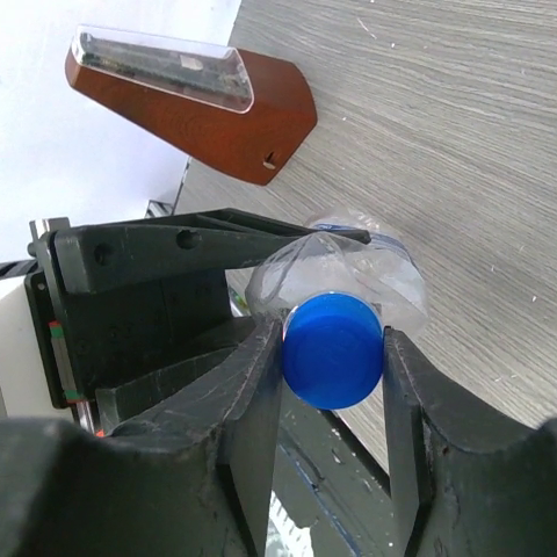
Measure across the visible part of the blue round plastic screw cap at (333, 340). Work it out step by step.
Real size ≈ 3.3 cm
Endpoints: (333, 293), (333, 410)
Size in the image = 410 − 293 = 117 px
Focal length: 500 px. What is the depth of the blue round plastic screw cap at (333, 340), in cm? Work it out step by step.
Distance from the camera = focal length × real size / size in the image = 500 × 3.3 / 117 = 14.1 cm
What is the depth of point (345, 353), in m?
0.136
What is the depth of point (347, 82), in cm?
44.5
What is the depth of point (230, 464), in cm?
7.9
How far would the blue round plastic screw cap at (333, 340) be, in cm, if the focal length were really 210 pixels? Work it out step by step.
Distance from the camera = focal length × real size / size in the image = 210 × 3.3 / 117 = 5.9 cm
